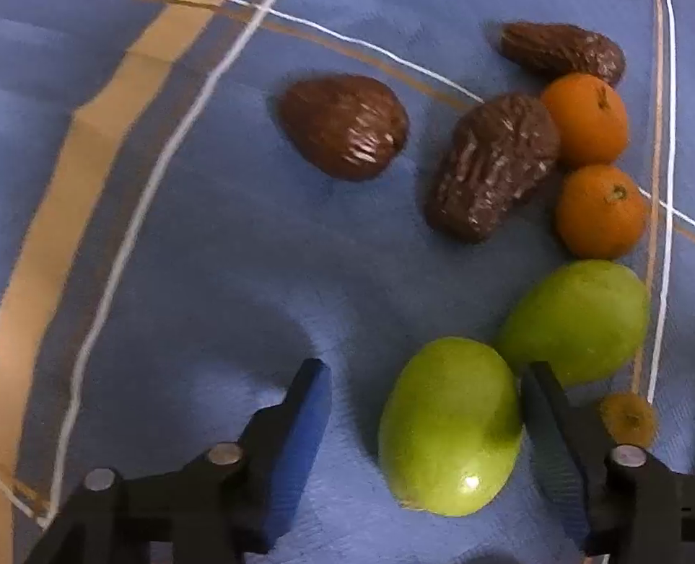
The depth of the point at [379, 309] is 14.1 cm.
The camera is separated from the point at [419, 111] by 15.8 cm.
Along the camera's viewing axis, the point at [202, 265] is 14.0 cm out.
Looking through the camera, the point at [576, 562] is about 12.5 cm away.
